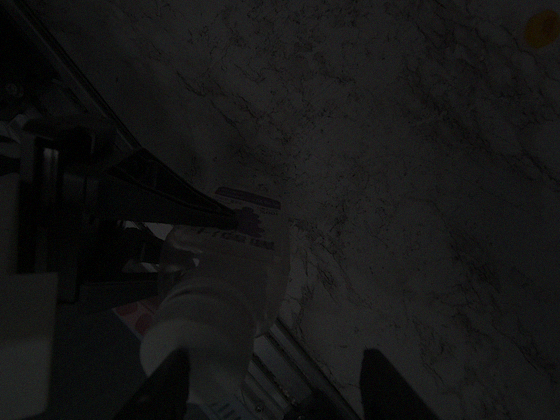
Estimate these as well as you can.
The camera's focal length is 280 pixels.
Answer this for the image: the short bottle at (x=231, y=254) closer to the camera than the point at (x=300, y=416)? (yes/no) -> yes
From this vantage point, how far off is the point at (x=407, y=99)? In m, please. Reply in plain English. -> Its depth is about 0.280 metres.
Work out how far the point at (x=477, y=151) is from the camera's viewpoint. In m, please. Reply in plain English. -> Around 0.290 metres.
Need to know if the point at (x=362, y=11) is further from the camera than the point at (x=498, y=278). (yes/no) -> no
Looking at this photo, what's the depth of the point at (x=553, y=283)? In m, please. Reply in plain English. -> Maybe 0.317 metres.
